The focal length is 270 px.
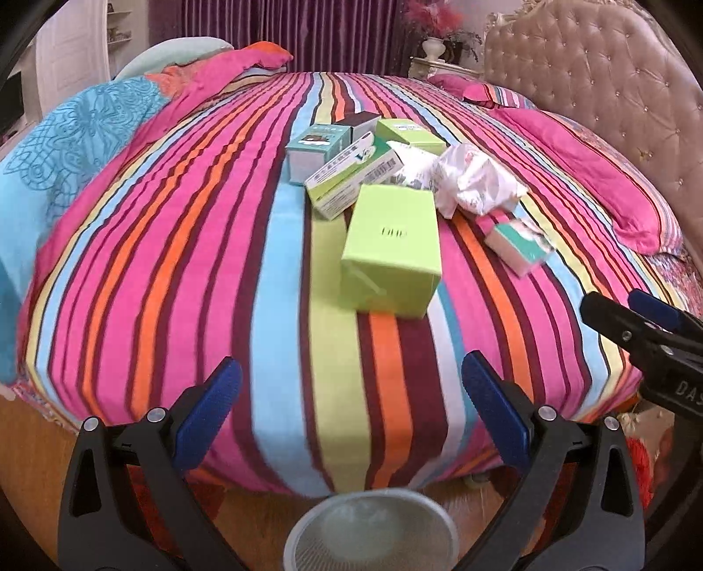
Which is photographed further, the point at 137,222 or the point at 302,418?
the point at 137,222

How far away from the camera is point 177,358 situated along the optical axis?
15.1 cm

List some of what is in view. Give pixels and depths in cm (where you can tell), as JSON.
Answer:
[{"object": "striped bedspread", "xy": [176, 264], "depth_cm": 19.6}, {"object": "teal box", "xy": [319, 149], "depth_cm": 23.8}, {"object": "lime green box", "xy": [391, 251], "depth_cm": 14.7}, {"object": "white mesh bin", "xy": [371, 532]}, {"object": "crumpled white wrapper", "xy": [475, 178], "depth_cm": 18.8}]

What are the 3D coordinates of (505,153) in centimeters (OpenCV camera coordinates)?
(31.4, -27.1, 43.9)

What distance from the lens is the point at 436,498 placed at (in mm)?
450

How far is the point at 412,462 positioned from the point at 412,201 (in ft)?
0.614

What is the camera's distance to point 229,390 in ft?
0.321

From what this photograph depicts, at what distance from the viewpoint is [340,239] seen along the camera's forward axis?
0.726ft

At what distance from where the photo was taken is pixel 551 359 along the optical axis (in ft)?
0.544

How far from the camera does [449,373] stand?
6.26 inches

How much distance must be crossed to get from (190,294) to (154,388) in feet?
0.249

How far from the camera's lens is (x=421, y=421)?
0.474 feet

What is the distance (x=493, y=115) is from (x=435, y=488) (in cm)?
110.5

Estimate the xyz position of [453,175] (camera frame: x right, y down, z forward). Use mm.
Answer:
(82, -90, 194)

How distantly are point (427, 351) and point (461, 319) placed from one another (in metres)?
0.036

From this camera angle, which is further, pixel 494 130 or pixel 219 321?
pixel 494 130

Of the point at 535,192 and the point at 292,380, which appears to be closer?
the point at 292,380

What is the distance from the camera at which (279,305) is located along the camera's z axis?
17.9 centimetres
